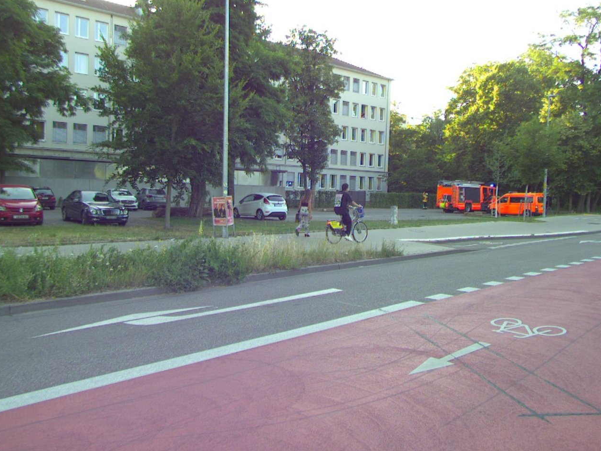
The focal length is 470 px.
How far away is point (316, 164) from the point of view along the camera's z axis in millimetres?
43625

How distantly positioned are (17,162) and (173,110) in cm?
1936

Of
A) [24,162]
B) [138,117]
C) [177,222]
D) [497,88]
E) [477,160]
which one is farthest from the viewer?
[477,160]

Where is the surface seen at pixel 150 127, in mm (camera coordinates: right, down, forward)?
(-5979, -3772, 18280)

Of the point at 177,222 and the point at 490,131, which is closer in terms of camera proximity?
the point at 177,222

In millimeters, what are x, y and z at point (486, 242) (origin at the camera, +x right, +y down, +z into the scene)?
(6691, 562, 17962)

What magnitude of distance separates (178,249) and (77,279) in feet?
5.59

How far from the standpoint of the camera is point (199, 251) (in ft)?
27.6

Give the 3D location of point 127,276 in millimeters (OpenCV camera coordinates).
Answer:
(-2874, 815, 7670)

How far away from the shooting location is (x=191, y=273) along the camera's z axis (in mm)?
8218

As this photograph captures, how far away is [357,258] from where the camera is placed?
11436 millimetres

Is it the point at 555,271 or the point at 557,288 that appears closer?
the point at 557,288

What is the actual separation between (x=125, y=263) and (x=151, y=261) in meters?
0.50

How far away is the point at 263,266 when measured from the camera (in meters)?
9.47

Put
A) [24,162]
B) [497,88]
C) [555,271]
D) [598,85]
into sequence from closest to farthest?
[555,271]
[24,162]
[598,85]
[497,88]

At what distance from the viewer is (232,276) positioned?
28.4 feet

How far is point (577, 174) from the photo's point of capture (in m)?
51.1

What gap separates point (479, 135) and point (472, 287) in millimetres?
57693

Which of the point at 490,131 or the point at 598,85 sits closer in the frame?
the point at 598,85

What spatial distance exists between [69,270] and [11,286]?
1067 mm

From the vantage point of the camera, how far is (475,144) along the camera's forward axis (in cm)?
6315

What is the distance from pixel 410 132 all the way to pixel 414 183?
1774cm

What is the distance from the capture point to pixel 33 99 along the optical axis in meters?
28.4
